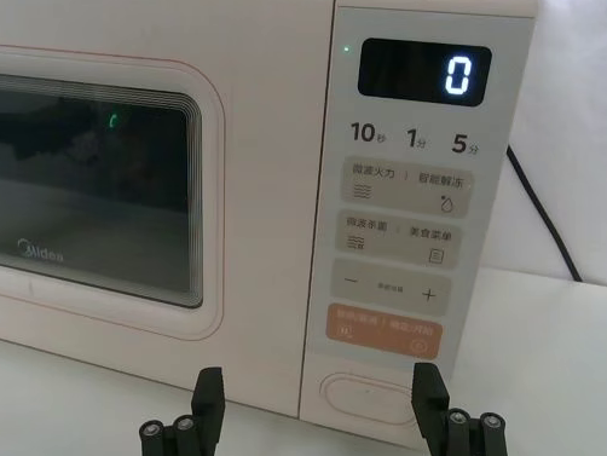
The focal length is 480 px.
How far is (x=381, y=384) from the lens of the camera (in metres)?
0.262

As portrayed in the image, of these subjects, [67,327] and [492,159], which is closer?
[492,159]

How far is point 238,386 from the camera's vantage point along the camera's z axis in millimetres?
291

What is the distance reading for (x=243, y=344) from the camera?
278 mm

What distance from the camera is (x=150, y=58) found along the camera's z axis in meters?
0.230

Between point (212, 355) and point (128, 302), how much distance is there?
61 mm

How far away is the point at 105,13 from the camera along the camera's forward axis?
22.7 cm

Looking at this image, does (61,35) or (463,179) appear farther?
(61,35)

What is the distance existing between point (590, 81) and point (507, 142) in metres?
0.312

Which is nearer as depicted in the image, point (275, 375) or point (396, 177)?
point (396, 177)

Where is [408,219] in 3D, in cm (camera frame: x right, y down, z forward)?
(4.9, -0.4, 22.5)

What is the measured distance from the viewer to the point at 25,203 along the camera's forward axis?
0.293m

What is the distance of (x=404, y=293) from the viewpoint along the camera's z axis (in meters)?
0.240

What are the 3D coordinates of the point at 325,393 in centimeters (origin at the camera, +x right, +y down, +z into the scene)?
(1.3, 9.6, 27.4)

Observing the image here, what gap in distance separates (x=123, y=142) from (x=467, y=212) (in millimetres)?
181

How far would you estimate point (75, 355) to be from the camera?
0.323 metres

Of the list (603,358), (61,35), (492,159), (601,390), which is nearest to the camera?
(492,159)

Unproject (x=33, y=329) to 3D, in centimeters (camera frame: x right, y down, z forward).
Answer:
(-18.7, 7.0, 32.6)

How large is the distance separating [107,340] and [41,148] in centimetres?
12.7

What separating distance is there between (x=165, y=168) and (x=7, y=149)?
0.346ft

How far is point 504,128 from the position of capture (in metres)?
0.201

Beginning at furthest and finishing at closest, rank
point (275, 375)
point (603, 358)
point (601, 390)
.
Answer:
point (603, 358) → point (601, 390) → point (275, 375)

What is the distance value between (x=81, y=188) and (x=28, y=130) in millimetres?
44
